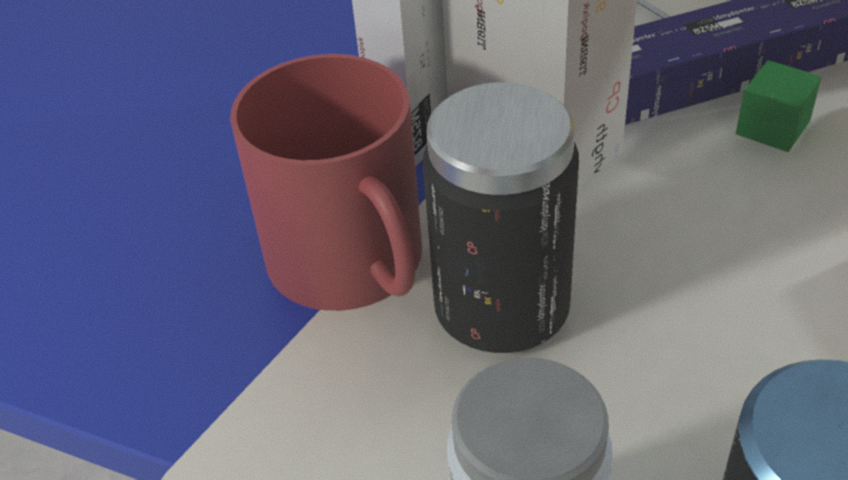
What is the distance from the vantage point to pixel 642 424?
0.499m

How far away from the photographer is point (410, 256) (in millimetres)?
500

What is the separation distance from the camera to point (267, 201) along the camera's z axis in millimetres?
519

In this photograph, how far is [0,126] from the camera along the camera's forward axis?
702 millimetres

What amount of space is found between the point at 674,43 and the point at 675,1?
0.119m

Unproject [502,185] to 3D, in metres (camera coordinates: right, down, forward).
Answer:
(0.034, -0.024, 0.450)

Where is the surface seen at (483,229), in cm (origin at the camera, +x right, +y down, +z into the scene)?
(2.7, -0.5, 46.7)

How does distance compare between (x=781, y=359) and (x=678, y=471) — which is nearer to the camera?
(x=678, y=471)

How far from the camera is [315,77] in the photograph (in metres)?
0.560

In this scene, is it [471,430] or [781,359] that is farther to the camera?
[781,359]

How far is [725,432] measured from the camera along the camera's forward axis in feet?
1.618

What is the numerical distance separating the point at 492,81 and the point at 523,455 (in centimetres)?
28.5

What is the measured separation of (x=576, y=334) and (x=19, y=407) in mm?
292

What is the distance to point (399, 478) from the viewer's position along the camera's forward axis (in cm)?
48.6

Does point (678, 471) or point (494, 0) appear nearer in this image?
point (678, 471)

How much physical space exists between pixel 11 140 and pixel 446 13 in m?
0.313

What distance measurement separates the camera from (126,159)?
26.31 inches
